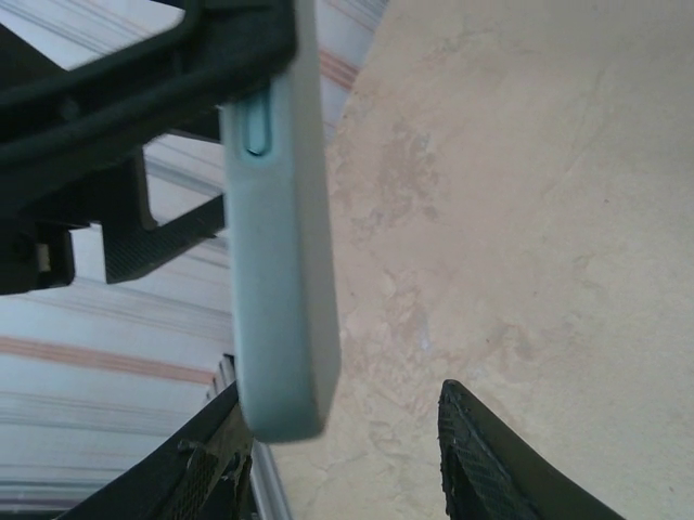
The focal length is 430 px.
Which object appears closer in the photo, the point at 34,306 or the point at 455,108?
the point at 455,108

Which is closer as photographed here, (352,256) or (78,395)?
(352,256)

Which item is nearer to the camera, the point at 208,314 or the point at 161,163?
the point at 161,163

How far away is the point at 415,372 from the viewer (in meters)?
0.306

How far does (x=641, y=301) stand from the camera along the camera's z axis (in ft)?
0.636

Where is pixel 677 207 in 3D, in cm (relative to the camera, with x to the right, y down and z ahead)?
(15.2, -2.3, 19.3)

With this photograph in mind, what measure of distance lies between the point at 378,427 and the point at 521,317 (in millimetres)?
143

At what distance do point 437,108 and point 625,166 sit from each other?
0.191m

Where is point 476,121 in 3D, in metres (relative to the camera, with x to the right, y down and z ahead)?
(0.102, -0.105, 0.328)

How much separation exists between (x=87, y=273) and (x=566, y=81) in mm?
598

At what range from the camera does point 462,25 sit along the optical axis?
15.09 inches

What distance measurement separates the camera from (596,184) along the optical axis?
0.229 metres

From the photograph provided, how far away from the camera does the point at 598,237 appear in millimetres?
220

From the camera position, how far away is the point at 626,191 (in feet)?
0.705

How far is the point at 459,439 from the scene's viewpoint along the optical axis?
8.2cm

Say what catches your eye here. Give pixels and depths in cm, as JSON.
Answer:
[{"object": "pale blue-grey case", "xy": [280, 249], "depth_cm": 5.7}]

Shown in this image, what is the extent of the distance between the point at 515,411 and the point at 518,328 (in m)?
0.045

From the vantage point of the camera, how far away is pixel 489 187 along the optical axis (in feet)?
0.973
